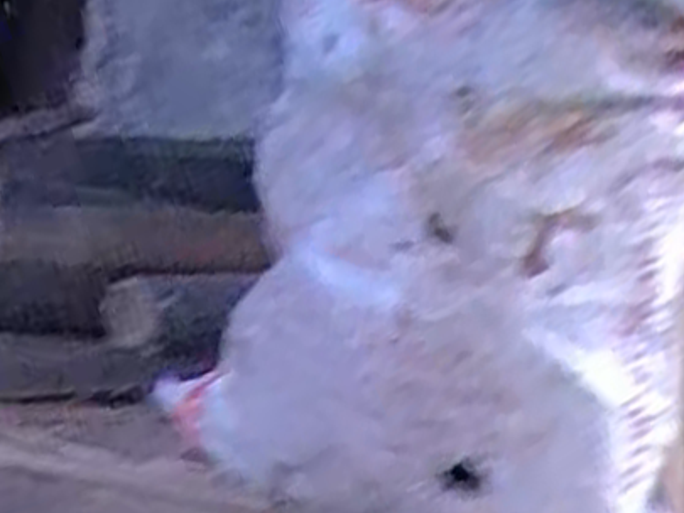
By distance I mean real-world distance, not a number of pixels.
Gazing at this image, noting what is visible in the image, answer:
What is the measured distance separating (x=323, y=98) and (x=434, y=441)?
0.304 m

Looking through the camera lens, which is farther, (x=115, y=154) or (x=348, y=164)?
(x=115, y=154)

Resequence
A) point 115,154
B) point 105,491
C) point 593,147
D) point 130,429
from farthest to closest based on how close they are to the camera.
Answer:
point 115,154, point 130,429, point 105,491, point 593,147

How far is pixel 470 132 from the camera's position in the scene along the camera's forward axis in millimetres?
999

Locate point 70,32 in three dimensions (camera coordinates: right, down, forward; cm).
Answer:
(-38.1, -31.3, 186.8)

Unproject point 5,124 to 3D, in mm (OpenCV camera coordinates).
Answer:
(-412, -163, 1626)

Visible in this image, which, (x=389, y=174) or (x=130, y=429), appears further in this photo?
(x=130, y=429)

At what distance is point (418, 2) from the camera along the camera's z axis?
1053 mm

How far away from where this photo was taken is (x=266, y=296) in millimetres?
1132

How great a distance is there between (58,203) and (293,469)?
622 mm

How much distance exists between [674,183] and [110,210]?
840 mm

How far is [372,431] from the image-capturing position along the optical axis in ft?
3.669

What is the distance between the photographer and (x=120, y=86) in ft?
6.089

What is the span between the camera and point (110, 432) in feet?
4.452

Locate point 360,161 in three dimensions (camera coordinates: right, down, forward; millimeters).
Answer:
(14, -77, 1094)

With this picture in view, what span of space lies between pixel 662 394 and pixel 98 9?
0.983 m

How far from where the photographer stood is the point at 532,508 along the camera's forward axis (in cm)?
109.7

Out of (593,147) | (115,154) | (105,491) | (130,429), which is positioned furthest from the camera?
(115,154)

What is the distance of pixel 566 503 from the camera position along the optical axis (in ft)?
3.585

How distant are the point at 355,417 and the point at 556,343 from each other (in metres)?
0.185

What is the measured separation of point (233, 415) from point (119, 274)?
0.253 metres

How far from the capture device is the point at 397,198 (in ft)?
3.369

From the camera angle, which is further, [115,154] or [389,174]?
[115,154]
